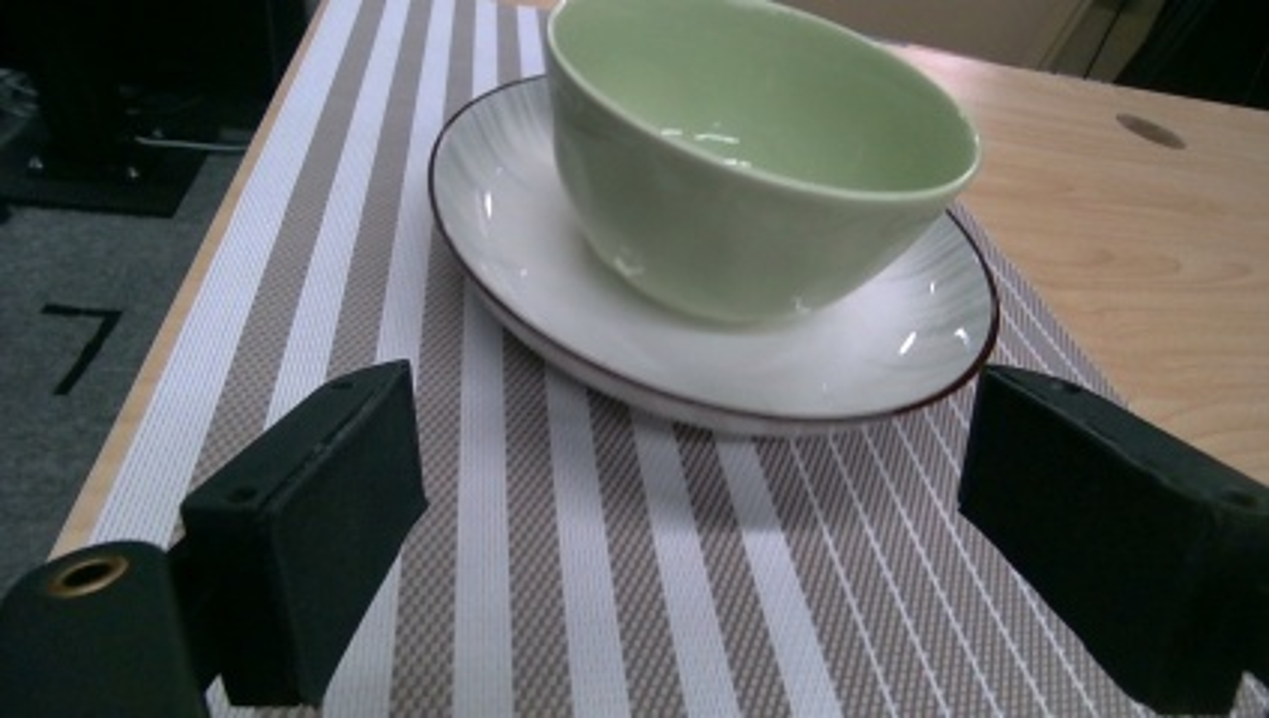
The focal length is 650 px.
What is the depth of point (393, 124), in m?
0.25
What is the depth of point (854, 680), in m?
0.14
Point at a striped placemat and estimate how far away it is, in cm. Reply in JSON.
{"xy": [653, 569], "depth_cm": 14.8}
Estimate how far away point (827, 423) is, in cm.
14.7
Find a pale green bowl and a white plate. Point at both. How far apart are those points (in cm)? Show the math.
Pale green bowl: pixel (767, 154), depth: about 23.4 cm
White plate: pixel (857, 363), depth: about 20.2 cm
Gap in the image plane: about 7.9 cm
Depth gap = 23.4 - 20.2 = 3.2 cm
Total distance = sqrt(gap in the image plane^2 + depth gap^2) = sqrt(7.9^2 + 3.2^2) = 8.5 cm
